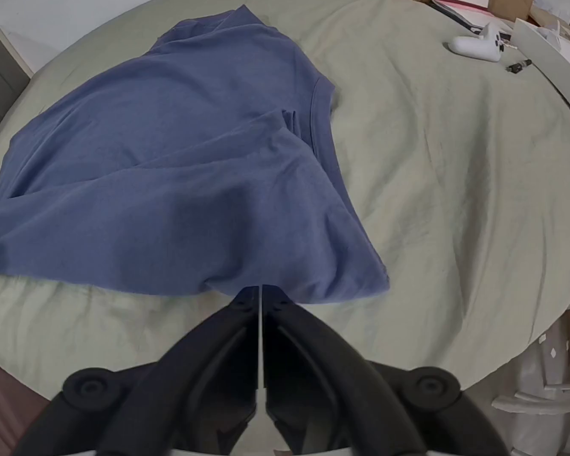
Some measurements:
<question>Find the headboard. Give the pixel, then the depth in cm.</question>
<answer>No headboard in view, so I can't say.</answer>
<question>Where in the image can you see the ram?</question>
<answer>I can't see the ram here.</answer>
